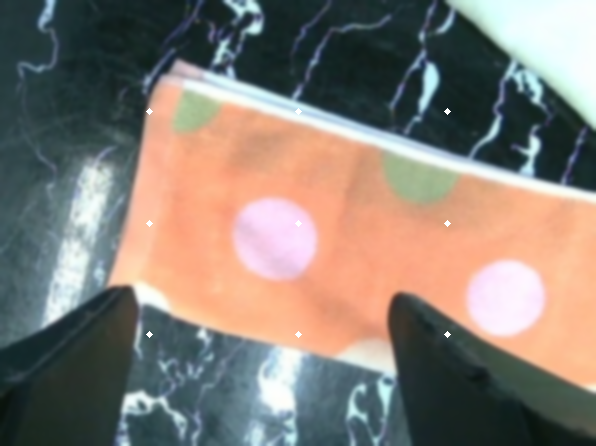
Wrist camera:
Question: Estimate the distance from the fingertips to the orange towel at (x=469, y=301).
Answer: Close to 21.8cm.

